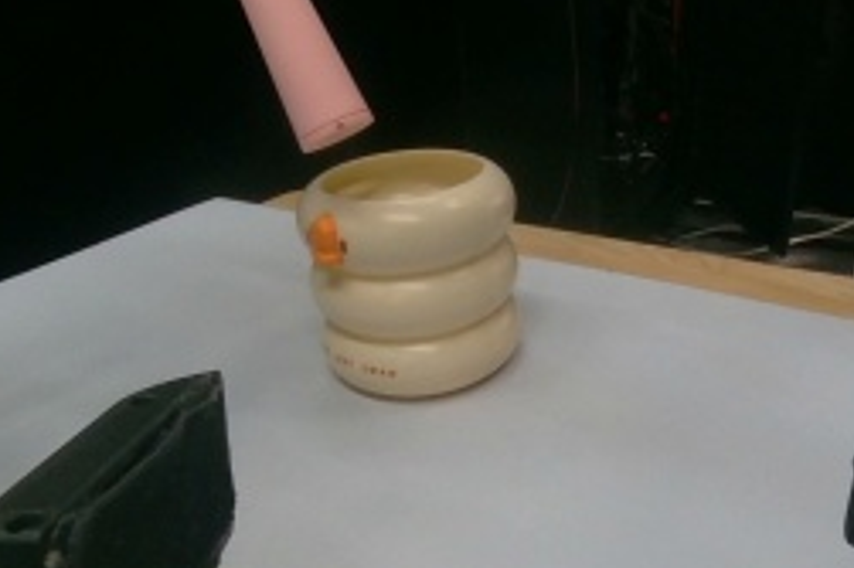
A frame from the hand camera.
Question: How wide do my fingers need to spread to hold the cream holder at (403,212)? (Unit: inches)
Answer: About 3.7 in

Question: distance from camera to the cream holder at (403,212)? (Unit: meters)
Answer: About 0.311 m

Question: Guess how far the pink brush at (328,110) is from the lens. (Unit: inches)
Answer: About 10.8 in

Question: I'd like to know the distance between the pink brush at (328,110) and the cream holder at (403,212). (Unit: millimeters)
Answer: About 54 mm

